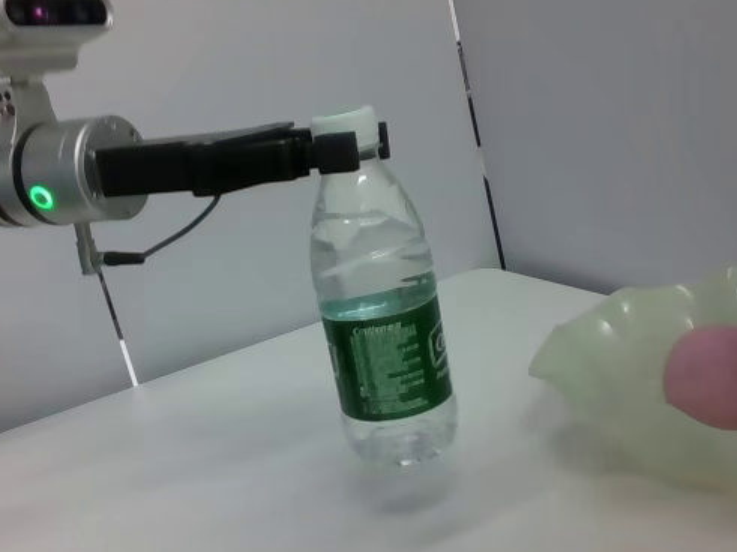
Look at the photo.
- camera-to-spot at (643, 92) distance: 681 mm.
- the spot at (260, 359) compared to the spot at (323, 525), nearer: The spot at (323, 525).
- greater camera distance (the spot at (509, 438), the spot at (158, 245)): The spot at (158, 245).
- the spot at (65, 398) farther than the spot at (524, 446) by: 284 mm.
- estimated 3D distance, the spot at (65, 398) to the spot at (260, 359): 183 mm.
